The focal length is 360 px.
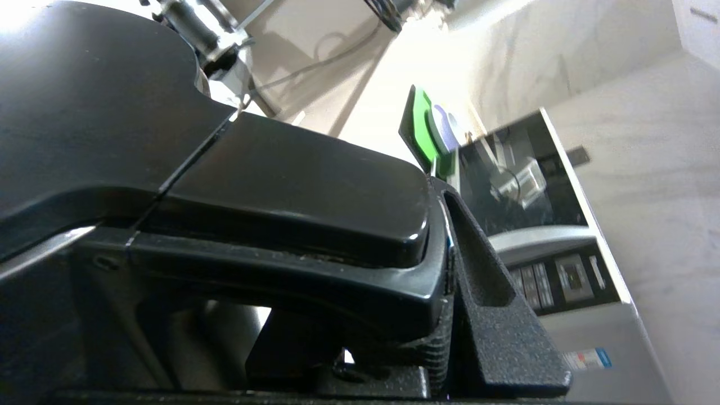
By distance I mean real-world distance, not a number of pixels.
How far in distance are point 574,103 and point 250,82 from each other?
120.0 centimetres

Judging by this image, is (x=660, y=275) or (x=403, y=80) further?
(x=403, y=80)

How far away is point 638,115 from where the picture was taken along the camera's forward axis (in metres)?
1.095

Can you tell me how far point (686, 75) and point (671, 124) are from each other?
0.774ft

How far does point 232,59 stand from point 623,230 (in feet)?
4.243

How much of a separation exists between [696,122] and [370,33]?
1.025m

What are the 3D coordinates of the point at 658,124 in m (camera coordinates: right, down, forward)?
(0.840, -0.234, 1.030)

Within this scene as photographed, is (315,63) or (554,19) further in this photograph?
(315,63)

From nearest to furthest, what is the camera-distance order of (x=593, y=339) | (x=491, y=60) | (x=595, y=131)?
(x=593, y=339) → (x=595, y=131) → (x=491, y=60)

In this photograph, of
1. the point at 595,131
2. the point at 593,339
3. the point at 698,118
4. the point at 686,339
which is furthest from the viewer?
the point at 595,131

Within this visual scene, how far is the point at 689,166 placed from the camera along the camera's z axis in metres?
0.879

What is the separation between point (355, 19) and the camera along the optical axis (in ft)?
4.352

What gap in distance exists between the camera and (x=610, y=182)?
38.69 inches

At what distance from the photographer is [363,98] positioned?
0.765 meters

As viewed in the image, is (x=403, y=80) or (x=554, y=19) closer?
(x=403, y=80)

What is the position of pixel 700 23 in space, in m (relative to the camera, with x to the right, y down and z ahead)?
(0.970, -0.528, 1.045)

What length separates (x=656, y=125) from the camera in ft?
3.386

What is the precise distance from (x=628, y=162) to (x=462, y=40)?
0.710 meters

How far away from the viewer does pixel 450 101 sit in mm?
1348

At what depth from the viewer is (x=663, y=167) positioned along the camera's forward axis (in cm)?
91.8

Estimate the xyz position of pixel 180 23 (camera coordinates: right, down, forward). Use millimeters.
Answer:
(-494, -497, 979)

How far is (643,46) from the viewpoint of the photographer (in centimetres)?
121.2

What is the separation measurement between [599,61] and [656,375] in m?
1.176
